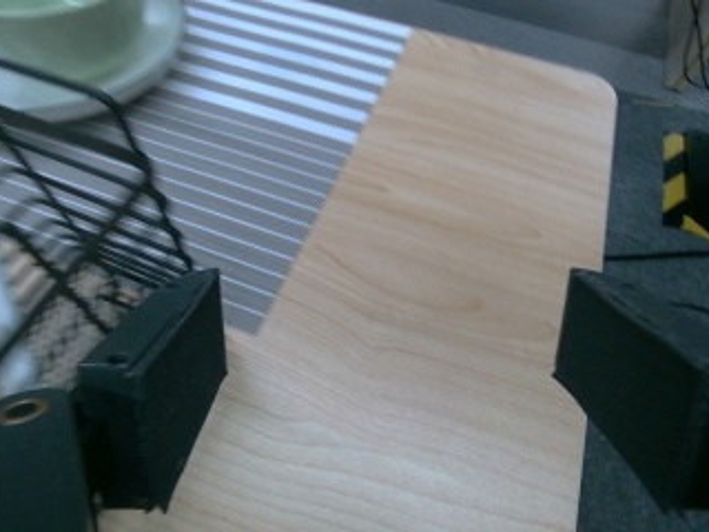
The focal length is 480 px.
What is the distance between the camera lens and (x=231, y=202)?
29.5 centimetres

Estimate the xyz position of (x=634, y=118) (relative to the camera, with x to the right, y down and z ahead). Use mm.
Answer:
(736, -388, 1261)

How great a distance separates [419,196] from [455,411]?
0.136m

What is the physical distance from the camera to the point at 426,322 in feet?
0.853

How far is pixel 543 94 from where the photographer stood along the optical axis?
14.53 inches

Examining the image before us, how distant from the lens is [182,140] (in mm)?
321

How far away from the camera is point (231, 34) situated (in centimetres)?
38.7

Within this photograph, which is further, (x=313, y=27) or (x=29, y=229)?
(x=313, y=27)

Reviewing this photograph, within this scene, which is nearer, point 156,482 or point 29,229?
point 156,482

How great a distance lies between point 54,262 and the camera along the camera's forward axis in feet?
0.872

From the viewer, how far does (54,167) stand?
0.992 feet

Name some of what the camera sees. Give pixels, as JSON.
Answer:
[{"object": "black wire basket", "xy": [49, 167]}]

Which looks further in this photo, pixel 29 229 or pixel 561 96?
pixel 561 96

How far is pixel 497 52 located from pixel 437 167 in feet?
0.481

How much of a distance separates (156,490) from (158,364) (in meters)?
0.018

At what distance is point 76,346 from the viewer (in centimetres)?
23.1

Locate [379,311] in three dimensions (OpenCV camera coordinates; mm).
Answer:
(14, 25, 262)

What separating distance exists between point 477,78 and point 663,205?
96.1 cm
